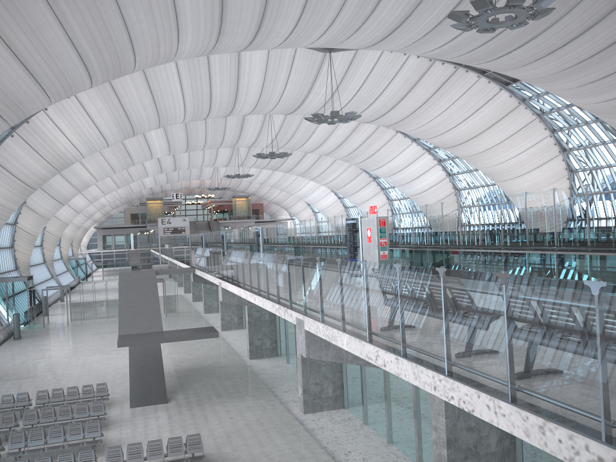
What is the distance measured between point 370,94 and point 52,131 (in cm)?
2373

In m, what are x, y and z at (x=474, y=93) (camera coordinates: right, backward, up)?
(13.39, -45.74, 11.09)

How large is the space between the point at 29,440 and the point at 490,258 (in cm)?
1444

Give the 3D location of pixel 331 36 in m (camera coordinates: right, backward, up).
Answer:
(1.24, -30.41, 10.38)

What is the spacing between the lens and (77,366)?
30.3 metres

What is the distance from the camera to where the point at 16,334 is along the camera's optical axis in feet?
130

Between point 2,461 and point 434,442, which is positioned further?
point 2,461

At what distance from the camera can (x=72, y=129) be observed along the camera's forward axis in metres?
38.9

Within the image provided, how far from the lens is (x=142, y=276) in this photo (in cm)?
2672

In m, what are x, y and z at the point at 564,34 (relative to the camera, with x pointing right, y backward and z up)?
(13.73, -30.33, 10.49)

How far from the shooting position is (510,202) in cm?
1427

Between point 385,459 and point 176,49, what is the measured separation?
20.5m

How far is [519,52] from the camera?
32526 millimetres

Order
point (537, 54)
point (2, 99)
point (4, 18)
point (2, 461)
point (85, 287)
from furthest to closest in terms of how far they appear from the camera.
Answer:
1. point (85, 287)
2. point (537, 54)
3. point (2, 99)
4. point (4, 18)
5. point (2, 461)

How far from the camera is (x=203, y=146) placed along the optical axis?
63385 mm

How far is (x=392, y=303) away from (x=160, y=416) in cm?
1667

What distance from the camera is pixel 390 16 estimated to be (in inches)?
1117

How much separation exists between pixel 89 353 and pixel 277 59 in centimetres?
2309

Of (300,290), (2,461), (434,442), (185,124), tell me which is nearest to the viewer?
(300,290)

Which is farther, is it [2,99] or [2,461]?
[2,99]

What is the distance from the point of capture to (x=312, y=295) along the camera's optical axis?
9610mm

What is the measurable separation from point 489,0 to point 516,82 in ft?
83.4
